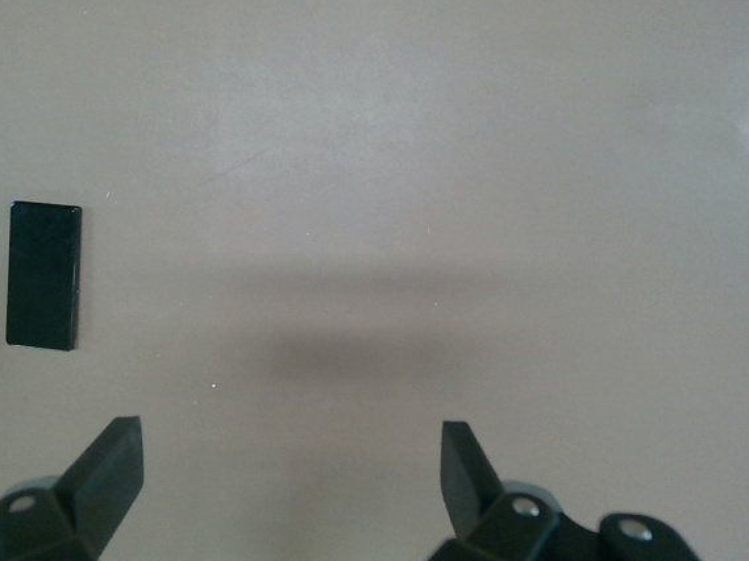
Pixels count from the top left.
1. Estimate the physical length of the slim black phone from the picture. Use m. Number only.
0.156
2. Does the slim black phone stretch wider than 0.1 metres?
nope
